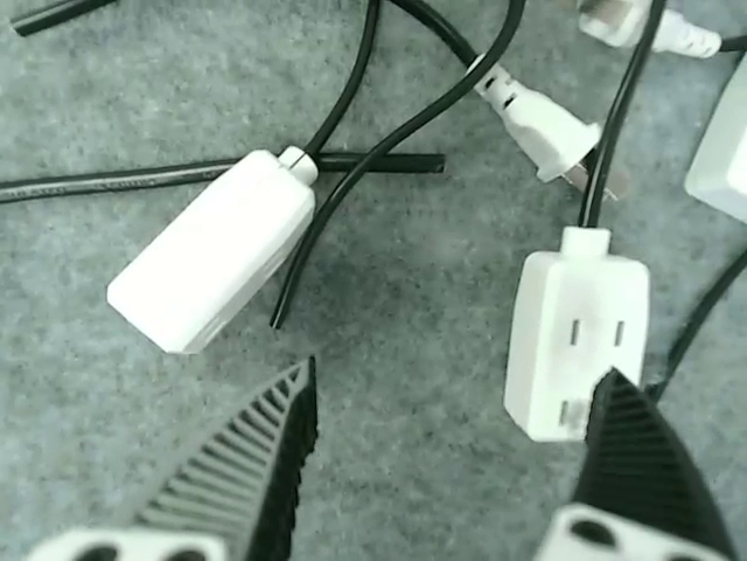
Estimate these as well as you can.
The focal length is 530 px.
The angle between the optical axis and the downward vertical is 7°.
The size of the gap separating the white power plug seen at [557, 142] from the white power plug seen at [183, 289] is 51 mm.
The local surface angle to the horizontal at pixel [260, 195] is 13°.
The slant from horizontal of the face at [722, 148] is 90°.
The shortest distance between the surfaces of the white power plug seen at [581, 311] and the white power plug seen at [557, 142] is 14 mm.
